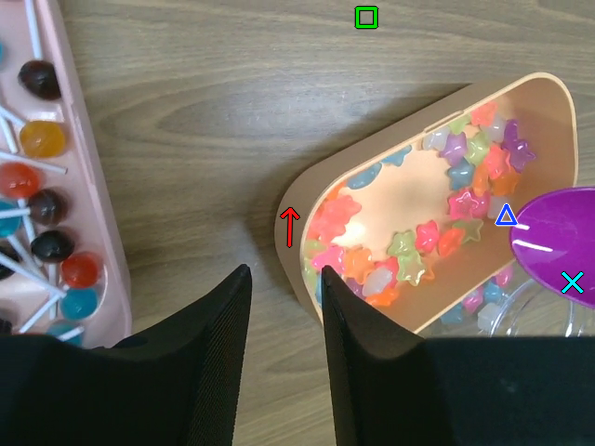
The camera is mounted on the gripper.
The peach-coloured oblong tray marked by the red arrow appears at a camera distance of 6.7 inches.
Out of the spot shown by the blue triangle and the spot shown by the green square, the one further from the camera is the spot shown by the blue triangle.
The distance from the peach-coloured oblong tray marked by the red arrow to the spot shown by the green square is 4.4 inches.
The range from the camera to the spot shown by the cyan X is 6.8 inches.
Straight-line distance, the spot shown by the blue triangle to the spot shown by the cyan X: 3.4 inches.
